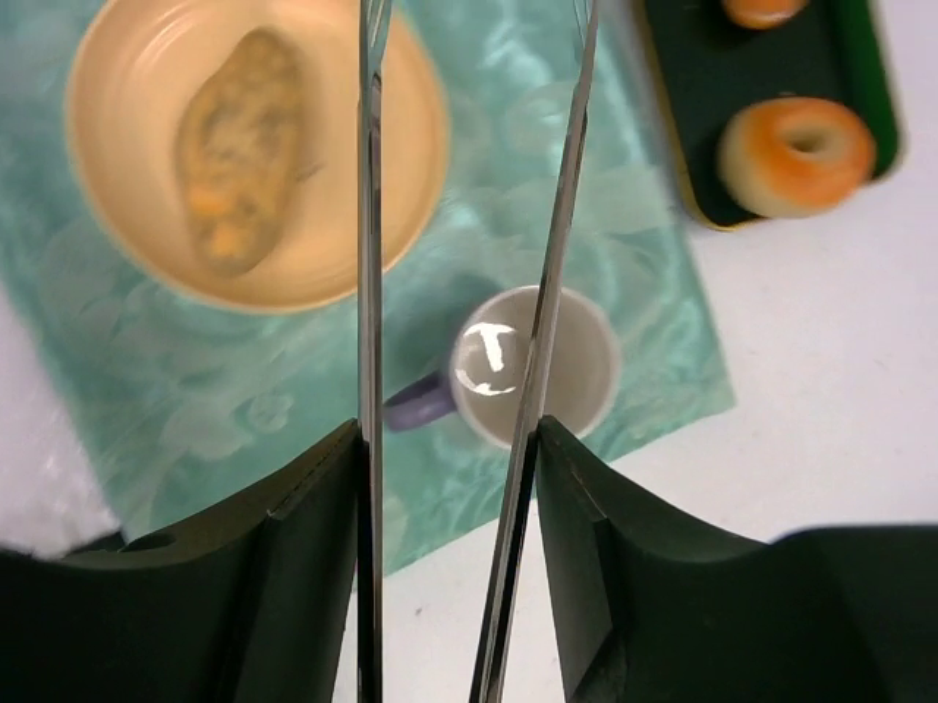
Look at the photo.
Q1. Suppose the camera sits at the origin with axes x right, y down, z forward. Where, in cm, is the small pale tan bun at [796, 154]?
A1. (20.0, -12.4, 35.4)

